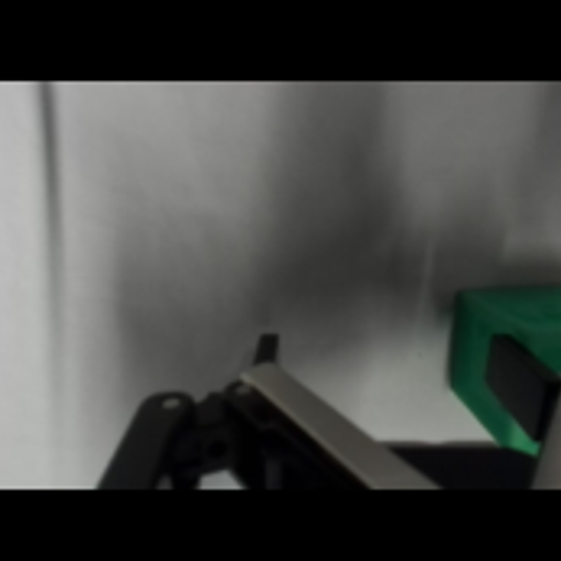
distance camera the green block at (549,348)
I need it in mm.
~131 millimetres

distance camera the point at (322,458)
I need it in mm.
~80 millimetres

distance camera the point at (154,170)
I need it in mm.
~164 millimetres

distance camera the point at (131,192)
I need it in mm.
~166 millimetres

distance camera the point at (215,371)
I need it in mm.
~186 millimetres

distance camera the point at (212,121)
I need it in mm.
~161 millimetres

